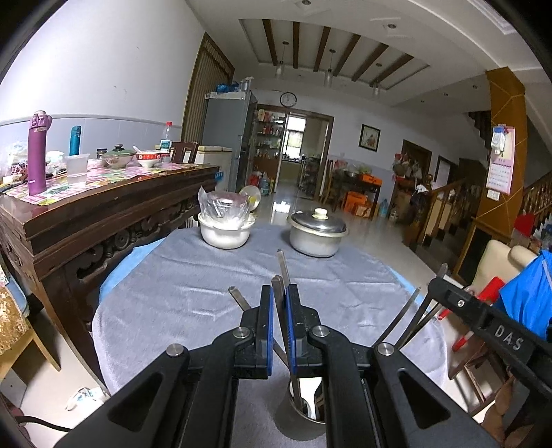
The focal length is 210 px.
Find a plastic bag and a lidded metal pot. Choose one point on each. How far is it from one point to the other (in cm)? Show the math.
Plastic bag: at (225, 224), depth ≈ 59.2 cm
Lidded metal pot: at (316, 234), depth ≈ 63.8 cm
Offset across the image ≈ 27.0 cm
Depth offset = 63.8 - 59.2 = 4.6 cm
Total distance = √(offset across the image² + depth offset²) = √(27.0² + 4.6²) = 27.4 cm
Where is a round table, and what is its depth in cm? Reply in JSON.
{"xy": [173, 276], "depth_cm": 45.9}
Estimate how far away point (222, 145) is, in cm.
282.0
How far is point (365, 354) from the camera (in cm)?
6.8
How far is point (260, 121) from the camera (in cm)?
434.8
